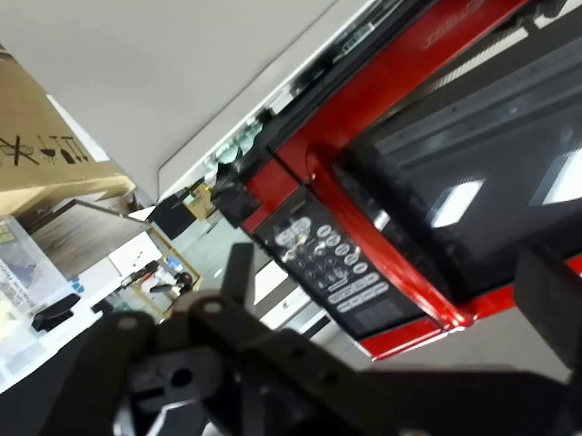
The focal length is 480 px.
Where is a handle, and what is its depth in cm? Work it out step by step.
Pixel: (384, 255)
Edges: (307, 152), (451, 327)
Span in pixels = sqrt((451 - 307)^2 + (327 - 152)^2) = 227 px
True span: about 20.7 cm
Distance from the camera = focal length * true span / span in pixels = 480 * 20.7 / 227 = 43.8 cm
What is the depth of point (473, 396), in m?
0.089
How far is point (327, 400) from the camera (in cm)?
7.9
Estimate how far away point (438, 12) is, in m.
0.331
